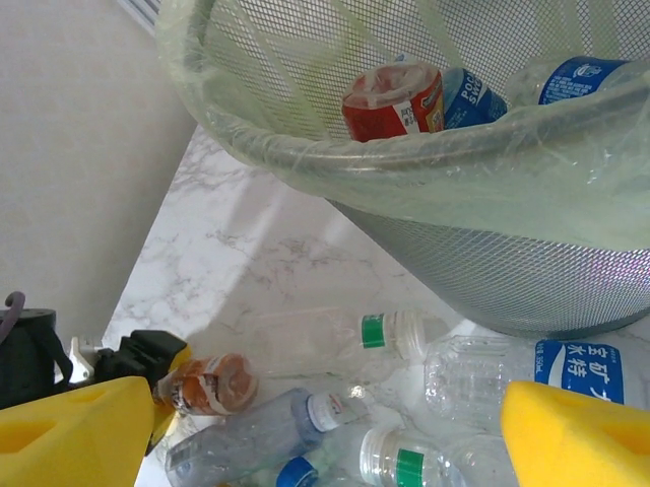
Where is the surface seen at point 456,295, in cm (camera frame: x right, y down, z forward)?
(7.9, 2.9, 23.9)

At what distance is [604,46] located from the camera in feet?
0.949

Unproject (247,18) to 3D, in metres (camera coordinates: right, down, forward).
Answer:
(-0.042, -0.124, 0.215)

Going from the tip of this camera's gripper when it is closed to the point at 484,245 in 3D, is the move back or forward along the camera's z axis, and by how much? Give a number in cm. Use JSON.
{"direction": "forward", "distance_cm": 5.5}

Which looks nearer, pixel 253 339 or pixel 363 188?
pixel 363 188

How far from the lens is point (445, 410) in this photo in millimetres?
303

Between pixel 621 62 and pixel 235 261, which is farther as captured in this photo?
pixel 235 261

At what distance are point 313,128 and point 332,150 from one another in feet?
0.553

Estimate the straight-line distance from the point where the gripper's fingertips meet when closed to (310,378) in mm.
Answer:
317

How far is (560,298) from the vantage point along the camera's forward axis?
203mm

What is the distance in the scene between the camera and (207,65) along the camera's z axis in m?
0.166

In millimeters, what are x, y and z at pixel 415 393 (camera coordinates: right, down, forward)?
(78, 126, 342)

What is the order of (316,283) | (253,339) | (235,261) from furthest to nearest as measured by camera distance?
(235,261)
(316,283)
(253,339)

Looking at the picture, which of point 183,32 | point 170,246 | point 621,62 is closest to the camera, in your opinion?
point 183,32

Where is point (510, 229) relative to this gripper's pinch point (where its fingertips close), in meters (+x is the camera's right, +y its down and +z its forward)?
(0.050, -0.041, 0.015)

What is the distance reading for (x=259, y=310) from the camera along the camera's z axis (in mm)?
467

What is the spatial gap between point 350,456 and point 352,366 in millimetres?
75

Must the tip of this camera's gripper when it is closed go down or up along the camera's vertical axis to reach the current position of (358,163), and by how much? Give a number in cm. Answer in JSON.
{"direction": "up", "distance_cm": 5.6}

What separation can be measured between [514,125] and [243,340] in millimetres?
425

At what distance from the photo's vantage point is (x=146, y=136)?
71.4 cm

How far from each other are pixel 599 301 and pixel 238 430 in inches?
12.19

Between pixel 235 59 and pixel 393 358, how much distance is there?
0.275 metres

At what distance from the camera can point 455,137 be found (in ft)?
0.279

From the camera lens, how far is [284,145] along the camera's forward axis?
0.368ft

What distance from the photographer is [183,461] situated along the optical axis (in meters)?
0.375

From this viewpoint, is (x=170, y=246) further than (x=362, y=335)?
Yes

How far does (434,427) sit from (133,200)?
0.609 m
